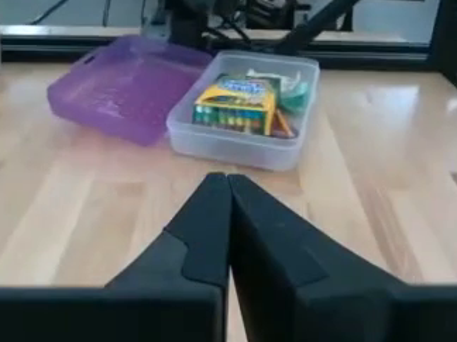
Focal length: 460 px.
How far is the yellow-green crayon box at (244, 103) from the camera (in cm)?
46.0
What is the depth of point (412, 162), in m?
0.44
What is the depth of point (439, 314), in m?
0.04
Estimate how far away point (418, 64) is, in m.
0.64
